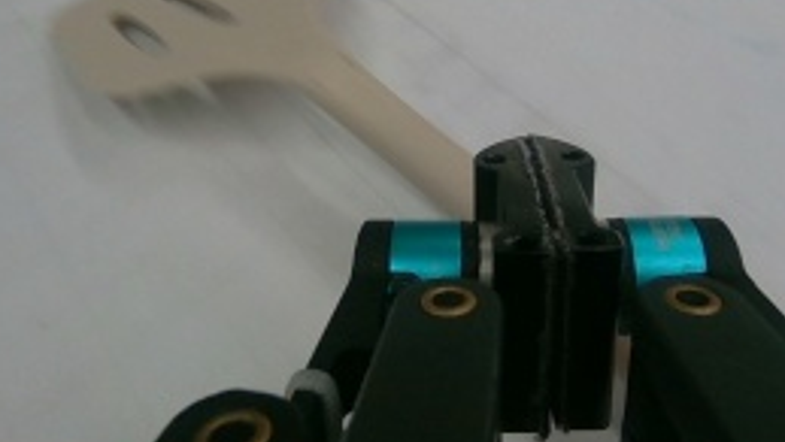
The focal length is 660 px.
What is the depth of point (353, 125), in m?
0.178
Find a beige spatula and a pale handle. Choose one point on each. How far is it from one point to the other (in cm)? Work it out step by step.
Beige spatula: at (204, 19), depth ≈ 21.1 cm
Pale handle: at (431, 161), depth ≈ 16.8 cm
Difference across the image ≈ 8.8 cm
Depth difference = 21.1 - 16.8 = 4.3 cm
Straight-line distance = sqrt(difference across the image^2 + depth difference^2) = sqrt(8.8^2 + 4.3^2) = 9.8 cm
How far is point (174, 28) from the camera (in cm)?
20.9
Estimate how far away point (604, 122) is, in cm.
17.2
